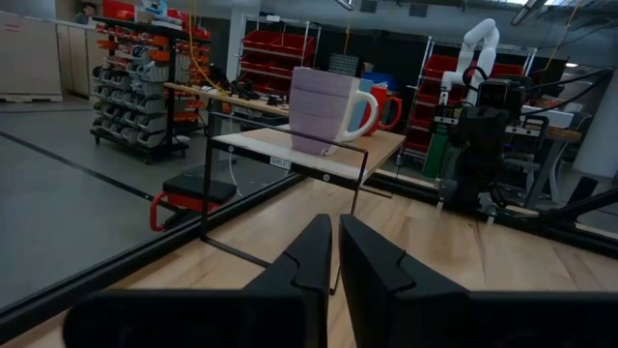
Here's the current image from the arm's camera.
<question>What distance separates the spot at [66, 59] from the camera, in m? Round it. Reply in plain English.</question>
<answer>That's 4.6m.</answer>
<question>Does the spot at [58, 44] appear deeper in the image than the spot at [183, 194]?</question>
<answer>yes</answer>
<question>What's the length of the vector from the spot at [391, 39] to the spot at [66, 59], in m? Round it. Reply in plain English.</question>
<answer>About 4.7m.</answer>
